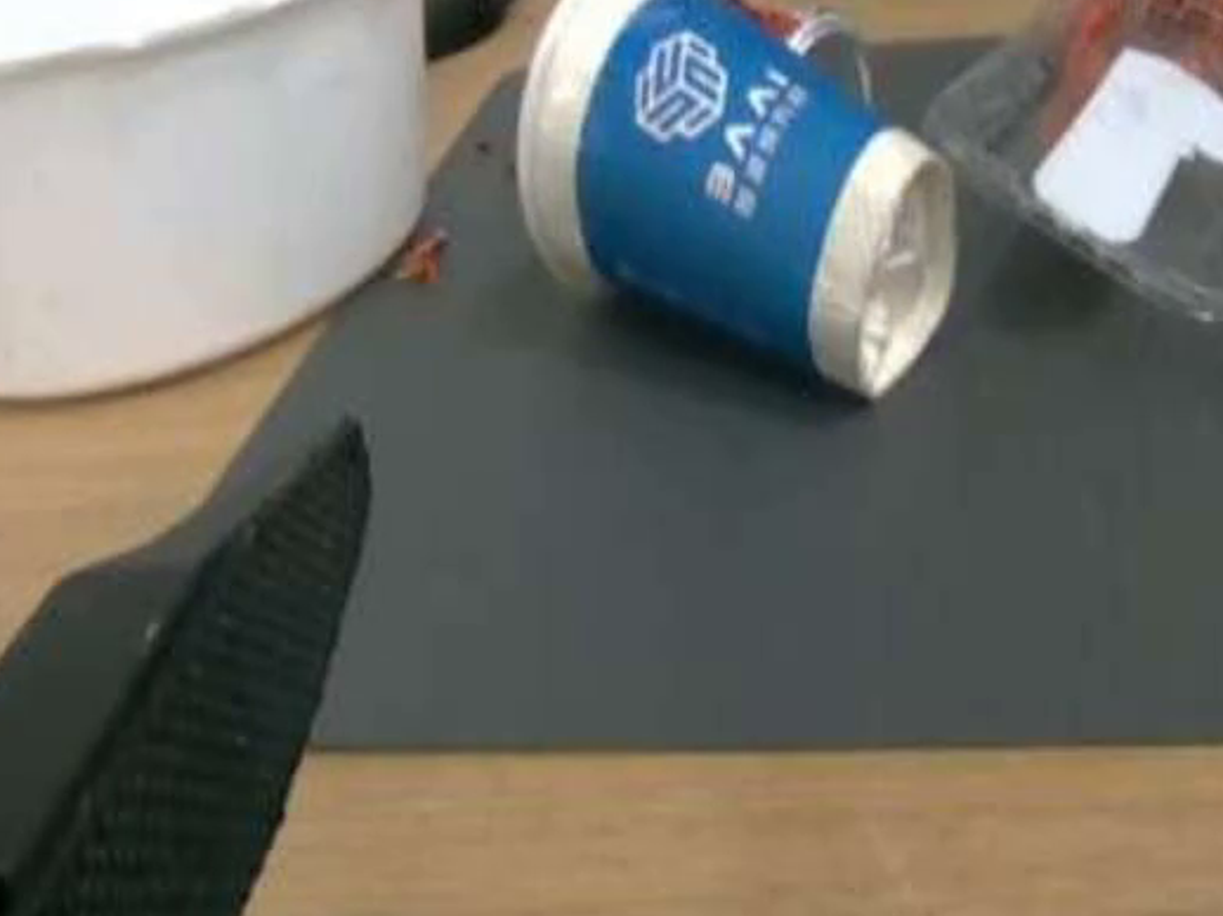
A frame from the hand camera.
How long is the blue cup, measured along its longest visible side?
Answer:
Roughly 13.7cm
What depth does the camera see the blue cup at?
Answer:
Roughly 31.9cm
